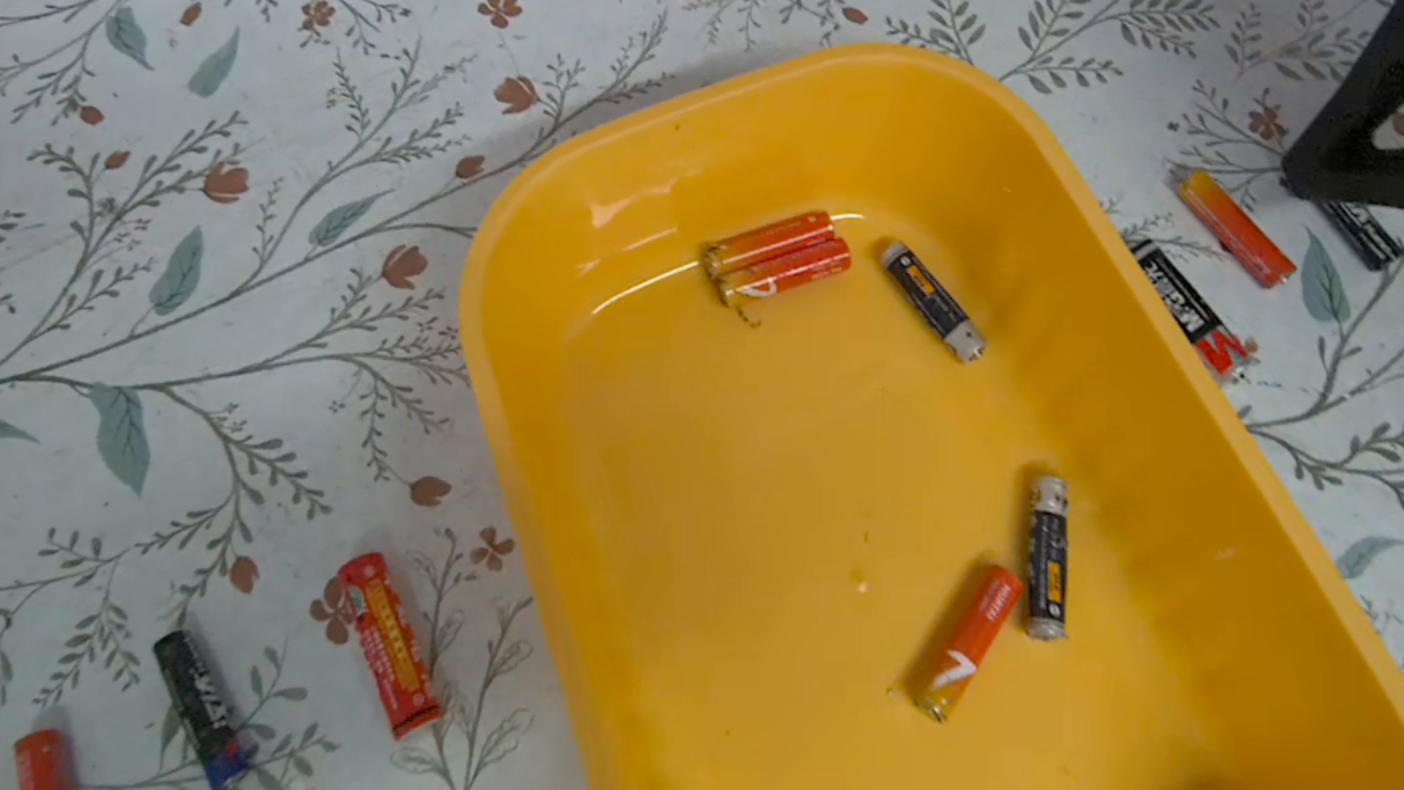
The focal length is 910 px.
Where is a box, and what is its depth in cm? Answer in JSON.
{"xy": [724, 491], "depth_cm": 26.8}
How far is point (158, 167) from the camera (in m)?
0.32
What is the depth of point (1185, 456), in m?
0.23
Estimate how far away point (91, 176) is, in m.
0.32
